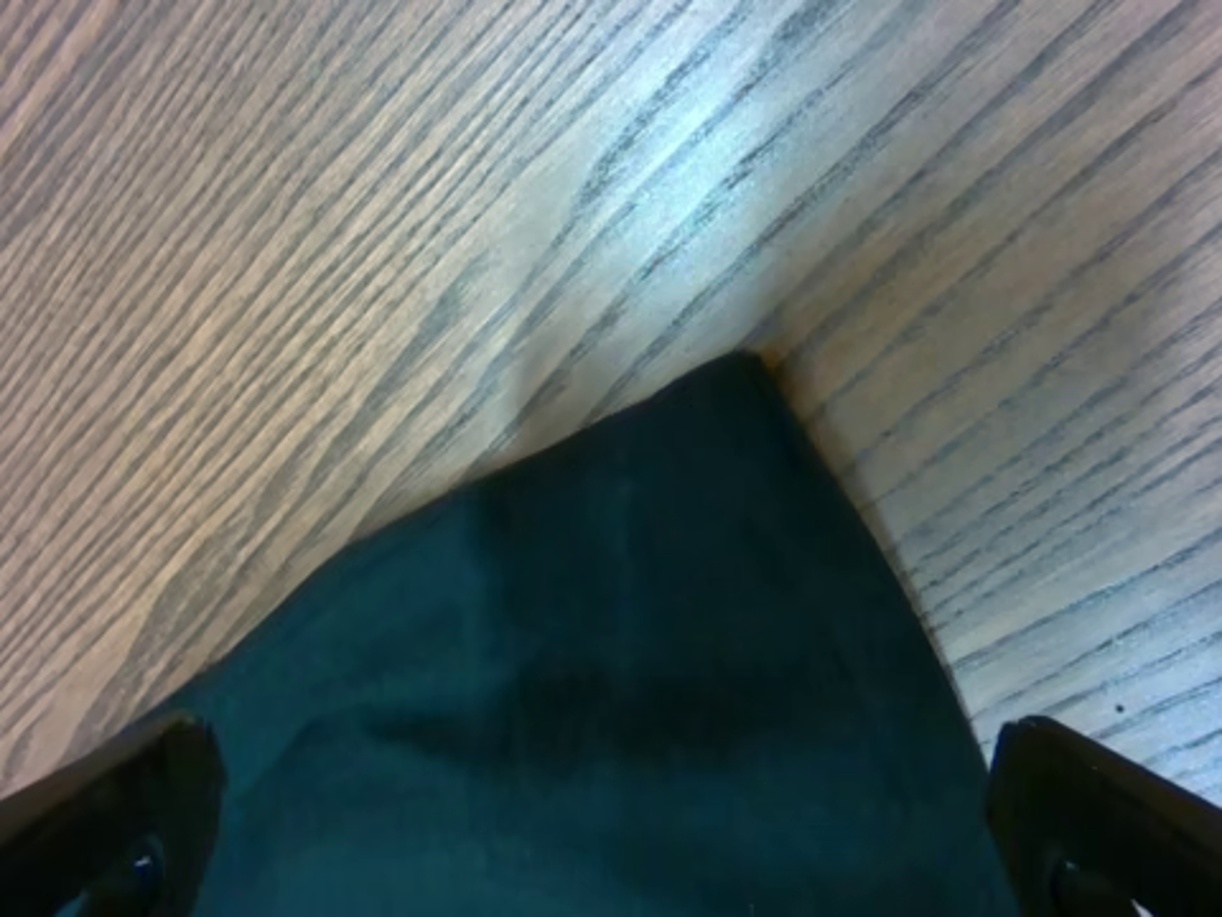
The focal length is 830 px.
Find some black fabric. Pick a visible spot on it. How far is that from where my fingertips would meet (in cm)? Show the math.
Where the fingertips would meet: at (601, 758), depth ≈ 9.5 cm
Black fabric: at (586, 704), depth ≈ 18.4 cm
Ahead = object depth - fingertip depth = 18.4 - 9.5 = 8.9 cm
Right of the fingertips ≈ -0.3 cm
Down from the fingertips ≈ 2.1 cm
Straight-line distance = √(ahead² + right² + down²) = √(8.9² + (-0.3)² + 2.1²) = 9.1 cm
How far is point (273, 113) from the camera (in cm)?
16.9
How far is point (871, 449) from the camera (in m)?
0.158
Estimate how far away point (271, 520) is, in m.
0.196
